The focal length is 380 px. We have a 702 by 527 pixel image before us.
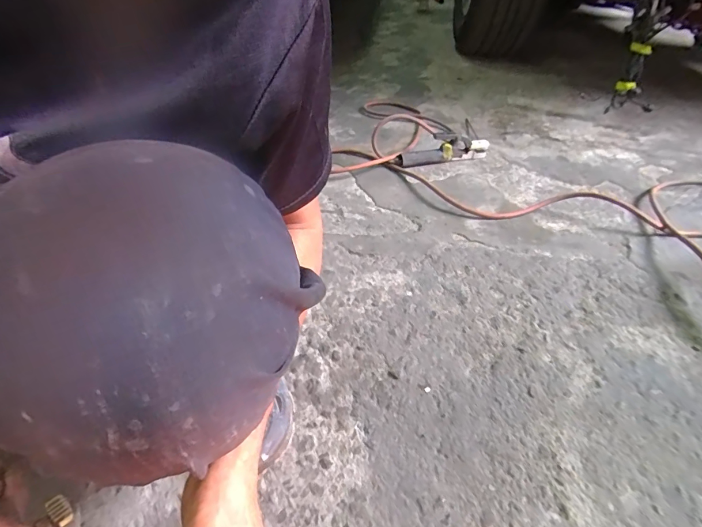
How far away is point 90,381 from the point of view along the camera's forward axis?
0.107 meters

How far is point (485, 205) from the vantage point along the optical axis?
0.794 metres

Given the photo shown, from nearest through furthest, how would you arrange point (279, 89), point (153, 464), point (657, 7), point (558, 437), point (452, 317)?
point (153, 464) → point (279, 89) → point (558, 437) → point (452, 317) → point (657, 7)

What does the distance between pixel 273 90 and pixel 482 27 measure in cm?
158.4

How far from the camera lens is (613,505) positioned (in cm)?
41.2

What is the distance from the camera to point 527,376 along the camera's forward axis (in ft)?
1.660

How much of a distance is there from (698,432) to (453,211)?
19.07 inches

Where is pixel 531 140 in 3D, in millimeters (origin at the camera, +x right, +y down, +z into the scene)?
(484, -329, 1028)

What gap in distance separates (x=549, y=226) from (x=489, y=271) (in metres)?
0.212

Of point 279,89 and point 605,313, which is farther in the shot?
point 605,313

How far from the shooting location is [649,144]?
99.6 centimetres

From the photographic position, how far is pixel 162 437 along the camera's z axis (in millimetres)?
120

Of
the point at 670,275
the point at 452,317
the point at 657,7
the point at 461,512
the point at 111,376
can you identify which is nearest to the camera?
the point at 111,376

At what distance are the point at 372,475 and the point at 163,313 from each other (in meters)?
0.397

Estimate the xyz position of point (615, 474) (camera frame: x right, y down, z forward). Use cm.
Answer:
(29.9, 23.8, 43.3)

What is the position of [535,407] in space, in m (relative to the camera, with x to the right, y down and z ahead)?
(0.231, 0.181, 0.480)

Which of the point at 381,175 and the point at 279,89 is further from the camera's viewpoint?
the point at 381,175

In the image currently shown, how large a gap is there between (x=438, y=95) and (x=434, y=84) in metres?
0.124

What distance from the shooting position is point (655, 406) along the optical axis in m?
0.483

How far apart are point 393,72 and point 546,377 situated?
1.341m

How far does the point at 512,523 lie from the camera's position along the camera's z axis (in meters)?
0.403

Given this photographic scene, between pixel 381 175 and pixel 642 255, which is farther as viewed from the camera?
pixel 381 175

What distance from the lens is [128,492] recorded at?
1.406ft
